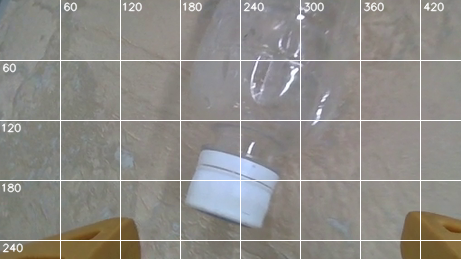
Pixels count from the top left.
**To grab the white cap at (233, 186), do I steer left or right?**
Left

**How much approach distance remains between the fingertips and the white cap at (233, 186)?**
2.5cm

